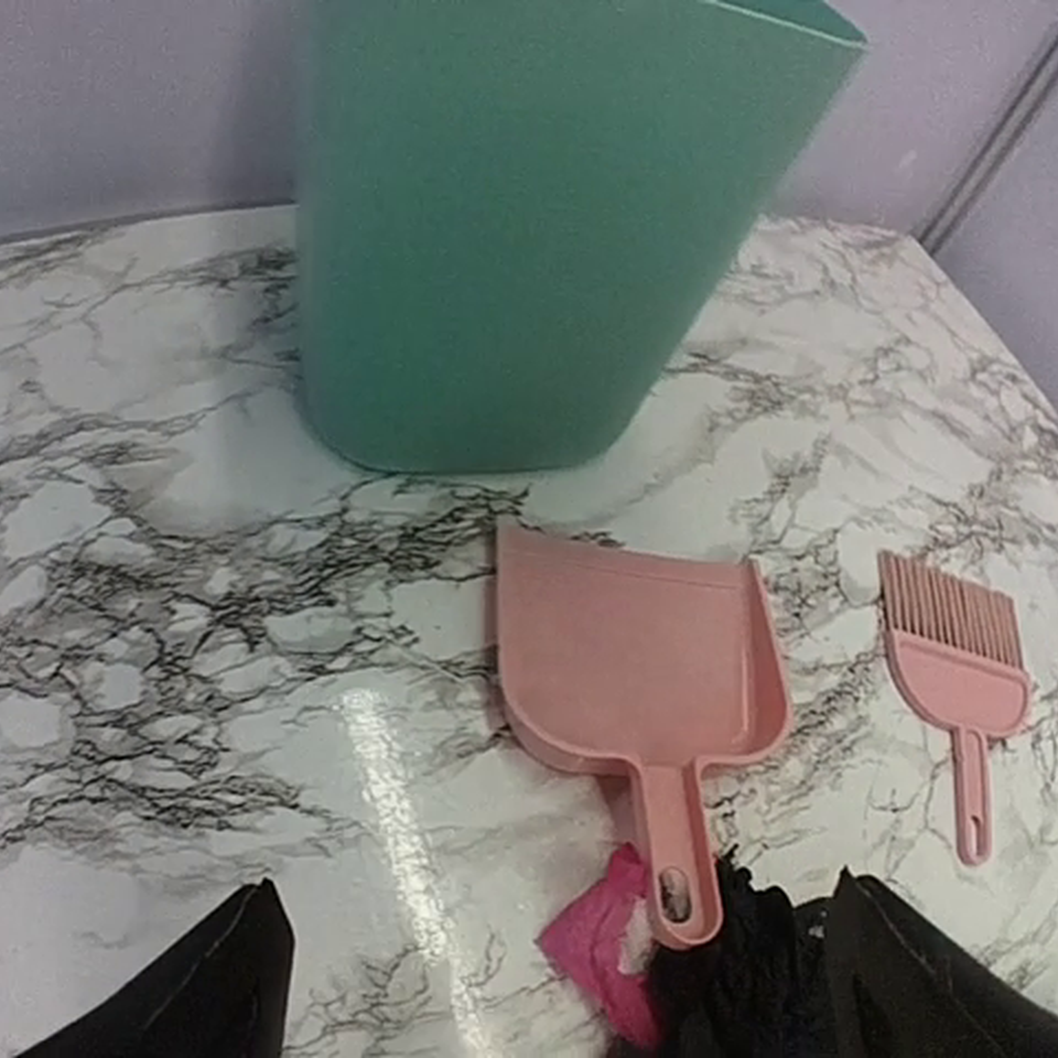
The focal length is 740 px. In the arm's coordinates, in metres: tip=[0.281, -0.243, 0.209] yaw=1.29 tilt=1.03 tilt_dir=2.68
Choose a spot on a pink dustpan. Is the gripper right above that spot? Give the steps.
Pink dustpan: at (638, 660)
Where the gripper would land: (413, 956)
Error right in the picture ~ 0.099 m
Error up in the picture ~ 0.139 m
Picture right, in the arm's axes = (cos(yaw), sin(yaw)) = (cos(1.29), sin(1.29)) = (0.277, 0.961)
Picture up, in the arm's axes = (-sin(yaw), cos(yaw)) = (-0.961, 0.277)
Move = error right * picture right + error up * picture up = 0.099 * (0.277, 0.961) + 0.139 * (-0.961, 0.277) = (-0.106, 0.134) m
Goal = tip + move = (0.281, -0.243) + (-0.106, 0.134) = (0.175, -0.109) m
Length of the move = sqrt((-0.106)**2 + 0.134**2) = 0.171 m
Lined up (within 0.02 m)? 0.171 >= 0.02, so no
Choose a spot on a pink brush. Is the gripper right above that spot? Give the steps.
Pink brush: at (951, 629)
Where the gripper would land: (413, 956)
Error right in the picture ~ 0.315 m
Error up in the picture ~ 0.173 m
Picture right, in the arm's axes = (cos(yaw), sin(yaw)) = (cos(1.29), sin(1.29)) = (0.277, 0.961)
Picture up, in the arm's axes = (-sin(yaw), cos(yaw)) = (-0.961, 0.277)
Move = error right * picture right + error up * picture up = 0.315 * (0.277, 0.961) + 0.173 * (-0.961, 0.277) = (-0.079, 0.351) m
Goal = tip + move = (0.281, -0.243) + (-0.079, 0.351) = (0.202, 0.108) m
Length of the move = sqrt((-0.079)**2 + 0.351**2) = 0.360 m
Lined up (within 0.02 m)? 0.360 >= 0.02, so no
